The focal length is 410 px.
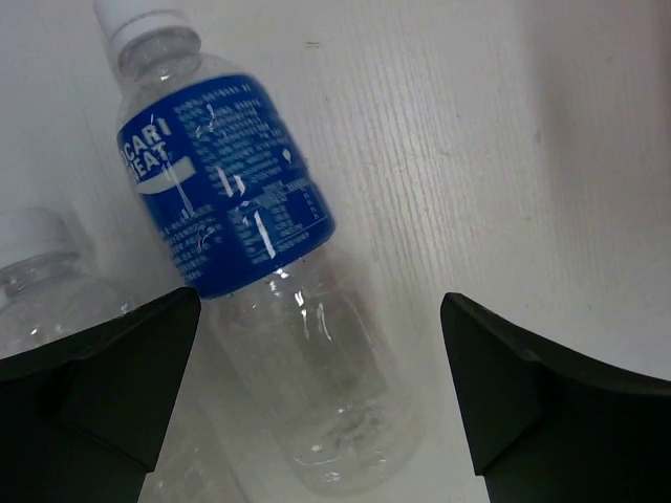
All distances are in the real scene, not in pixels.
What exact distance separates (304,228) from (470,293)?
109mm

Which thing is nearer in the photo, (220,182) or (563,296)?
(220,182)

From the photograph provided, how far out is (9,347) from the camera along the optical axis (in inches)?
7.79

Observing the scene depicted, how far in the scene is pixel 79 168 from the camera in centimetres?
19.4

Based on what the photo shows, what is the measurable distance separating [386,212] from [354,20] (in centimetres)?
9.4

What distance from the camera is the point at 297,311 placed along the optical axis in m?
0.21

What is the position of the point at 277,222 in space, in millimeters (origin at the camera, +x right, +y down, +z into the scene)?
(-21, -12, 146)

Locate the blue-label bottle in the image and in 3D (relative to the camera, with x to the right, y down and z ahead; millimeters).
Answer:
(225,194), at (-38, -22, 140)

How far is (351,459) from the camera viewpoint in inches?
8.67

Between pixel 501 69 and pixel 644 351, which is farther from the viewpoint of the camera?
pixel 644 351

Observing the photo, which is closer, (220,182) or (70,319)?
(220,182)

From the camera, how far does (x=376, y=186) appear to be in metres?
0.21

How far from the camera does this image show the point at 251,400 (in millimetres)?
212

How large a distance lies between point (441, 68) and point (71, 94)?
0.18 m

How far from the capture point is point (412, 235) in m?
0.21

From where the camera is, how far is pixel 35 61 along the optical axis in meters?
0.19

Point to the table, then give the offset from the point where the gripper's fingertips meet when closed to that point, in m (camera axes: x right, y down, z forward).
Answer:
(472, 158), offset (0.076, -0.067, 0.060)

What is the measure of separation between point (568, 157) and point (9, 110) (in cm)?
27.5

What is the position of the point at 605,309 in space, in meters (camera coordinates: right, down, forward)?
(0.148, 0.029, 0.224)
